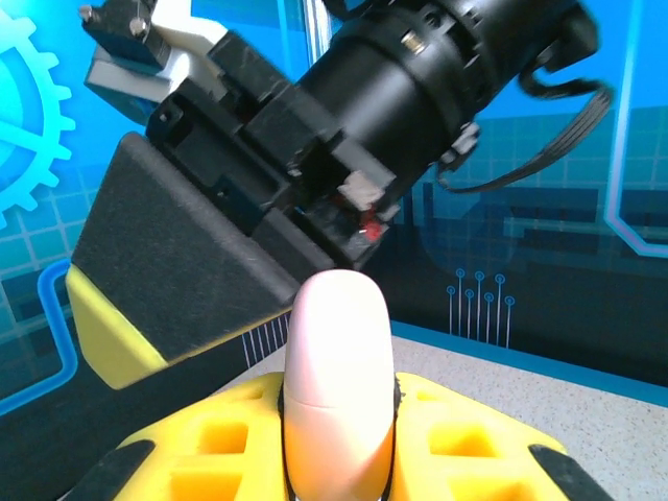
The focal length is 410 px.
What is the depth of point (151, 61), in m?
0.14
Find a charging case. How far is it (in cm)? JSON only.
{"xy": [340, 387], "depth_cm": 6.6}
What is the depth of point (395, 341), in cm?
79.8
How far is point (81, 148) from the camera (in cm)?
50.3
